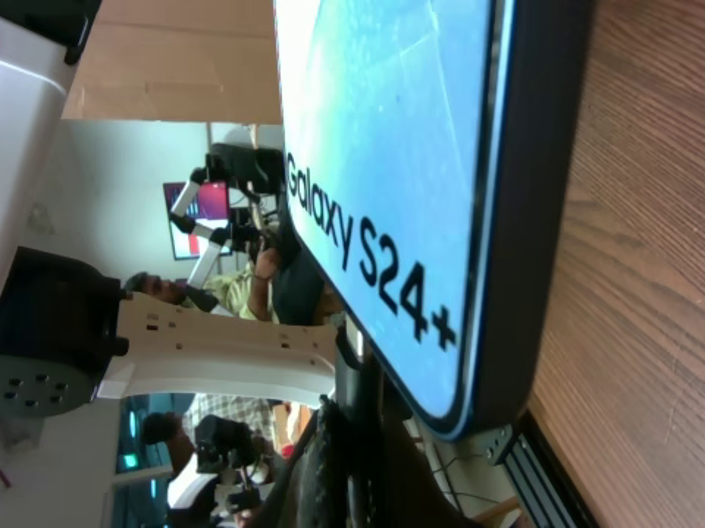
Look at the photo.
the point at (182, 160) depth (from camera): 349 cm
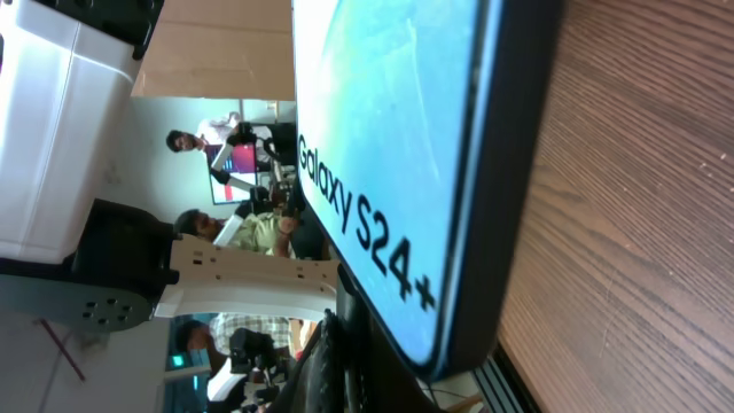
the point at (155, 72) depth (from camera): 75 cm
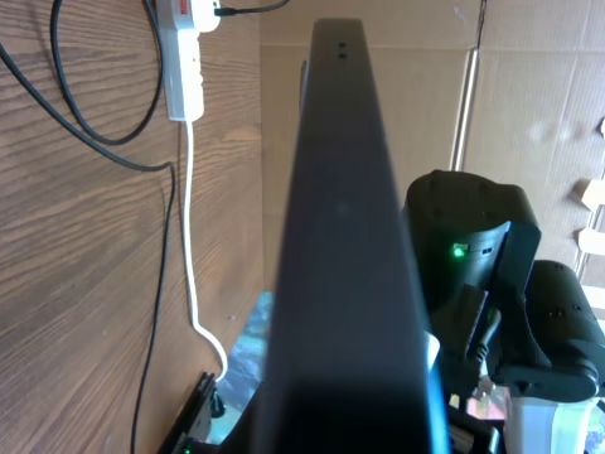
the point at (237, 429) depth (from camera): 6 cm
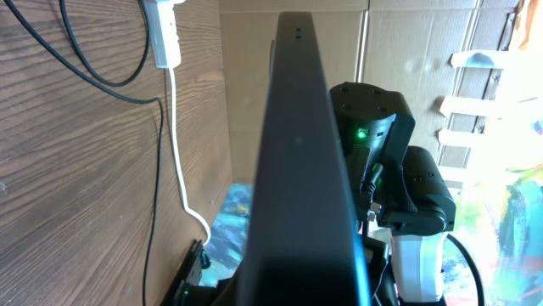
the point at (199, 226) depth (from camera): 72 cm
